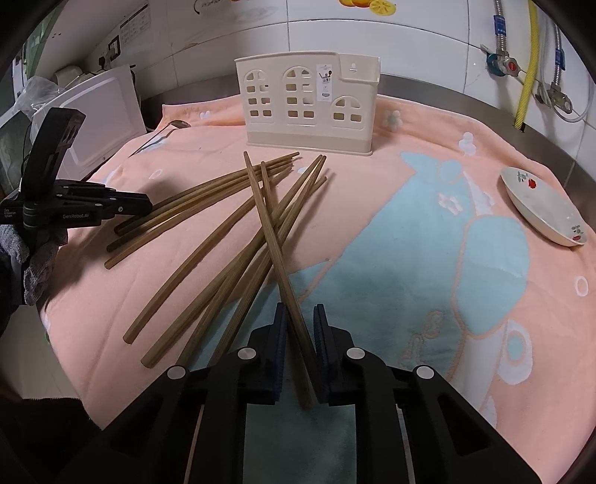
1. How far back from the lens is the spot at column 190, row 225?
19.9 cm
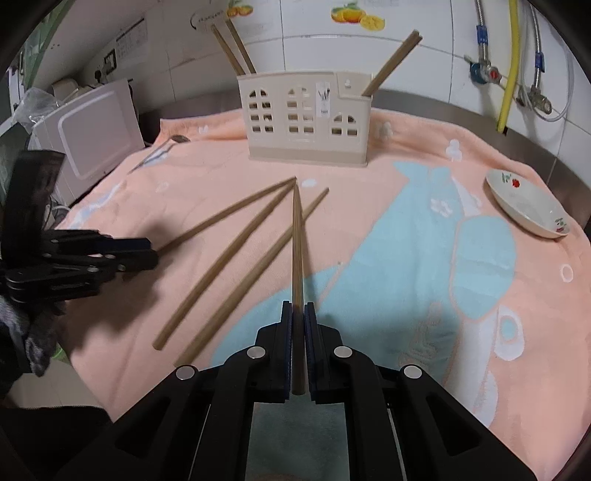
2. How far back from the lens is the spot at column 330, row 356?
7.8 cm
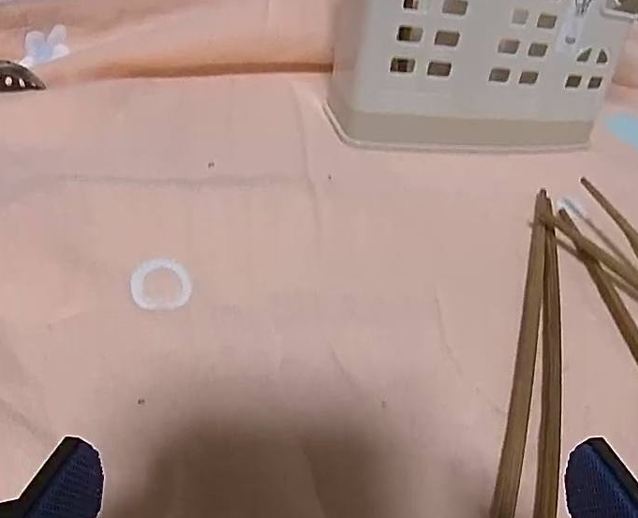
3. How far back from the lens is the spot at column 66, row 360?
19.5 cm
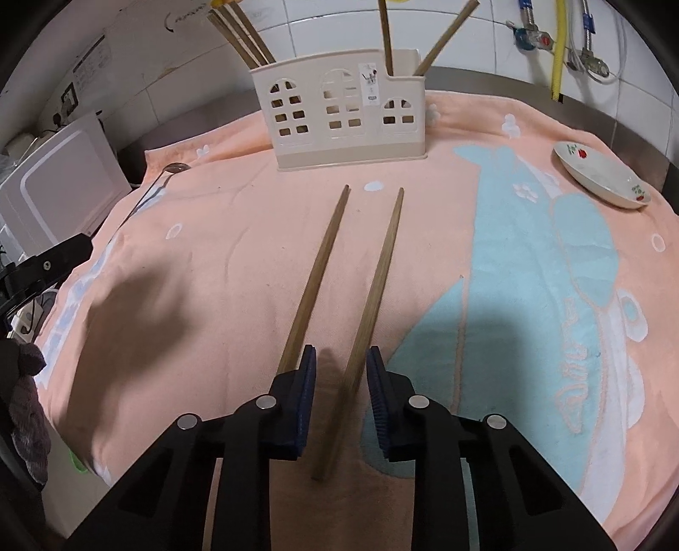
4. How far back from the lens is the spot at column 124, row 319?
18.0 cm
